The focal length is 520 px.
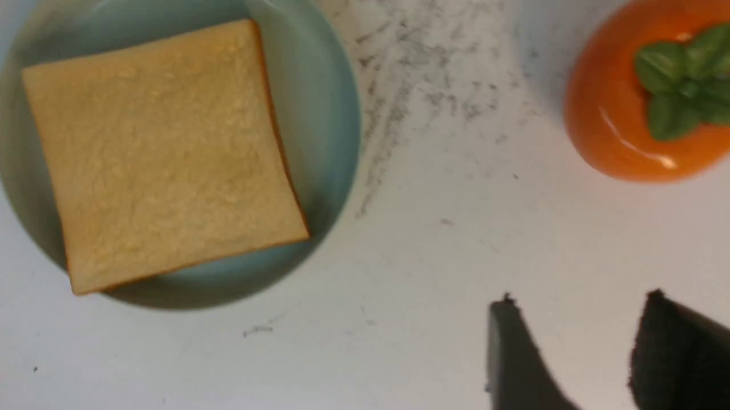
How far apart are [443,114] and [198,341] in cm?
18.9

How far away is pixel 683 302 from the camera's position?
28.3cm

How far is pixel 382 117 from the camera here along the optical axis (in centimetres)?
28.0

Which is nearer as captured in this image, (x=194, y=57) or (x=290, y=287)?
(x=194, y=57)

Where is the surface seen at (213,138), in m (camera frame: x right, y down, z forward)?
(-0.081, -0.038, 0.259)

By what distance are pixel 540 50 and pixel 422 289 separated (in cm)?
14.3

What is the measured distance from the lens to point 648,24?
213 millimetres

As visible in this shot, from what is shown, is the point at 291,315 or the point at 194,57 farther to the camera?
the point at 291,315

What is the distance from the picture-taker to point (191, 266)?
267 mm

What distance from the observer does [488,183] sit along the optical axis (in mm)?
281

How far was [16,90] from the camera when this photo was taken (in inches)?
10.62

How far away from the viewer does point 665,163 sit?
22.6 cm

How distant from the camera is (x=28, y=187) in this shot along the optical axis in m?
0.276

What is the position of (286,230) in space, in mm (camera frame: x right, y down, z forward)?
(-46, 8, 263)

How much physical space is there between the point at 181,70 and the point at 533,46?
0.593 ft

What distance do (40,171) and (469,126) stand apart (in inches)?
9.11

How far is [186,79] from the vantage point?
0.846 feet

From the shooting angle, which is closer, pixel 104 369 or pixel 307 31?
pixel 307 31

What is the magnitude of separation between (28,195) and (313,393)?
18.8 centimetres

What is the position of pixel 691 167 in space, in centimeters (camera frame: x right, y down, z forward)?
(13.8, -2.1, 22.7)

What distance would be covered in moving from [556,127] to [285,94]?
14.6cm
